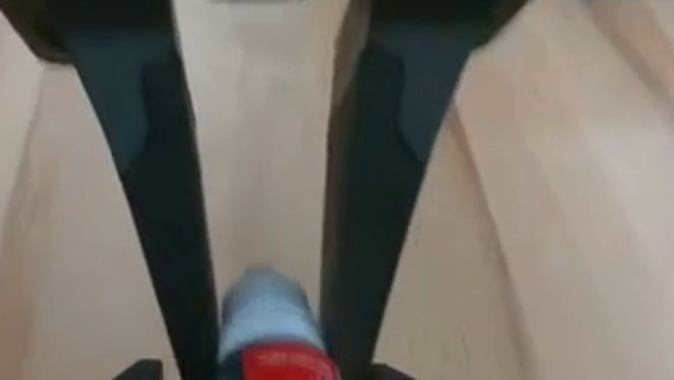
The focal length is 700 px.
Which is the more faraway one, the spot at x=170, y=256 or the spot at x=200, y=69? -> The spot at x=200, y=69
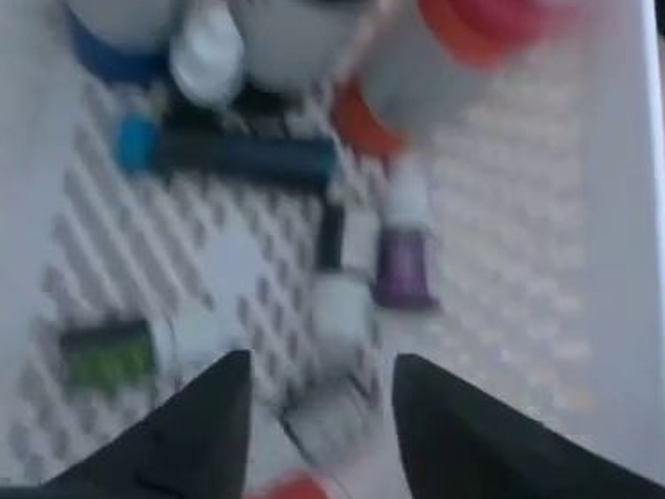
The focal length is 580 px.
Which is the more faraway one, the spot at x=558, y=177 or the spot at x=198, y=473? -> The spot at x=558, y=177
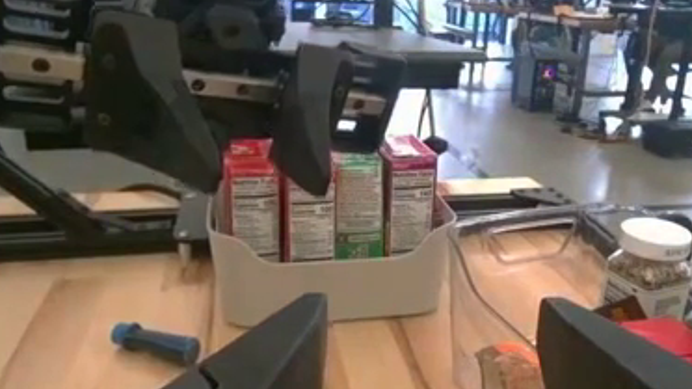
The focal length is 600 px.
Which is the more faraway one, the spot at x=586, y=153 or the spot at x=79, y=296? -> The spot at x=586, y=153
